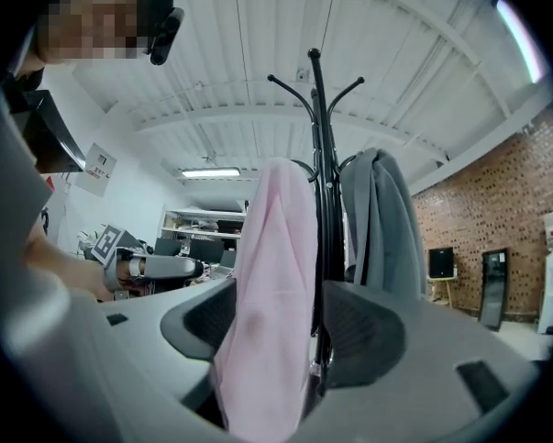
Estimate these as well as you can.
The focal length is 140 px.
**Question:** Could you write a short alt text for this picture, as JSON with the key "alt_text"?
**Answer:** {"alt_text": "Wide-angle view from a gripper facing a black coat rack with pink and grey fabric, in a room with a white ceiling."}

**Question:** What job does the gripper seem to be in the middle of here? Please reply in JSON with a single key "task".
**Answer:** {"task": "handling a pink cloth at a coat rack, either hanging it up or taking it down"}

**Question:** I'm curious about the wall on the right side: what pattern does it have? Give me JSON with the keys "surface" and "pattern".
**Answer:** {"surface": "right-hand wall", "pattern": "brick"}

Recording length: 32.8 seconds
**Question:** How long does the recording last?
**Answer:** The recording lasts 32.8 seconds.

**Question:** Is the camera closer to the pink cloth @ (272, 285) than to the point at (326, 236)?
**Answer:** Yes.

